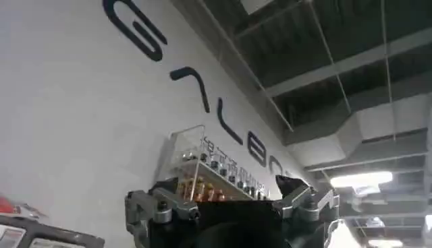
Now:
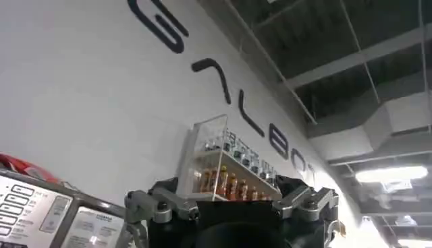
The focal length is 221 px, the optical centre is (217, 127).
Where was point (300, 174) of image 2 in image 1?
hidden
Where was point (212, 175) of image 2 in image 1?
[188, 186]
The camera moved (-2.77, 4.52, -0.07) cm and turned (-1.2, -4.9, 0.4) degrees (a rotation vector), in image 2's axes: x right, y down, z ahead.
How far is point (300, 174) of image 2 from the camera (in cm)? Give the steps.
Same point in image 1: hidden, so can't triangulate
Depth by eye ≈ 364.1 cm
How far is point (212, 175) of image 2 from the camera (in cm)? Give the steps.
Same point in image 1: (188, 186)
Lens distortion: small
With the camera's turn undone = (188, 186) rotated by (1.2, 4.9, -0.4) degrees = (208, 181)
Parallax in y = 181 − 175 = 6 px, too small to triangulate
Depth by eye ≈ 149.0 cm
